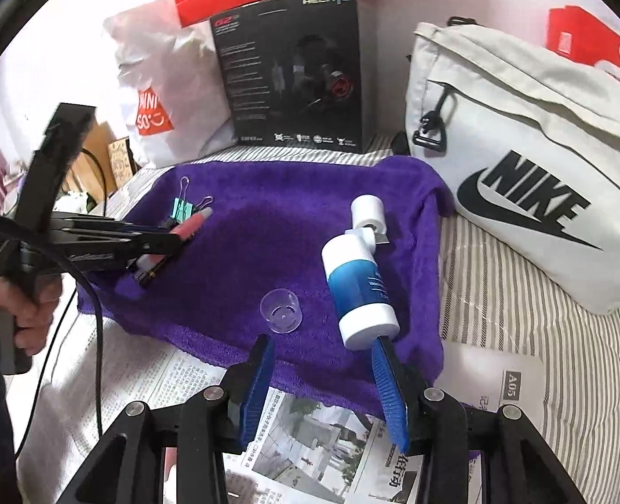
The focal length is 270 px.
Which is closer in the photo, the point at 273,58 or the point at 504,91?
the point at 504,91

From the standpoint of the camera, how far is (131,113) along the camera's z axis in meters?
0.355

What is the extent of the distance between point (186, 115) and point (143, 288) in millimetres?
270

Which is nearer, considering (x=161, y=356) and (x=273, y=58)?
(x=161, y=356)

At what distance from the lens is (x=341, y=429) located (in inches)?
5.47

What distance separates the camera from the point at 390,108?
370mm

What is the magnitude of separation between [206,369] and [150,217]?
8.62 inches

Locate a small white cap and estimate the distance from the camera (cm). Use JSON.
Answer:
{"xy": [368, 214], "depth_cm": 22.0}

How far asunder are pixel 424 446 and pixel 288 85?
0.388 m

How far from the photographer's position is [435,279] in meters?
0.163

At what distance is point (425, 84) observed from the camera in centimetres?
20.8

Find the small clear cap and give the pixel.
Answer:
[282,311]

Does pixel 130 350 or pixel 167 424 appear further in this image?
pixel 130 350

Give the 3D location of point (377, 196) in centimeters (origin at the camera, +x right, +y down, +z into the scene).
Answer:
(6.6, -5.5, 25.9)

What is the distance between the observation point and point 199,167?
32.2cm

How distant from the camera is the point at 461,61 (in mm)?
172

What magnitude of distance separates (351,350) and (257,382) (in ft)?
0.338

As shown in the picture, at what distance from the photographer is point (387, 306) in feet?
0.501

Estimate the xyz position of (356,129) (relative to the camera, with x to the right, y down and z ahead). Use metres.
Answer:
(0.060, -0.165, 0.334)
